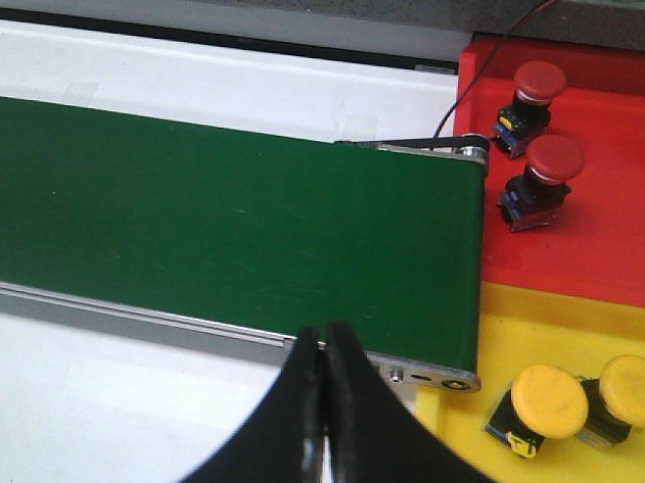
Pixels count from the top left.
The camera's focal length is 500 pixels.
I'm wondering how far the surface at (60, 278) is from the surface at (243, 51). Use centimeters. Number only. -> 30.8
Who is nearer to the camera, the surface at (60, 278) or the surface at (358, 401)? -> surface at (358, 401)
What's the z-distance of the surface at (243, 51) from the camera, in centimeters? Number only. -> 51.7
Check whether the surface at (373, 174) lies at a greater depth than the surface at (439, 384). Yes or no? -> Yes.
What is the distance between the surface at (358, 401) and the surface at (439, 384), measured point to point, in centimeters? Number only. -> 23.2
Compute the depth of the surface at (59, 184) in camera coordinates. Use centimeters. Number only. -> 35.3
does the surface at (277, 464) exceed 10 cm in distance from the camera
Yes or no? -> No.
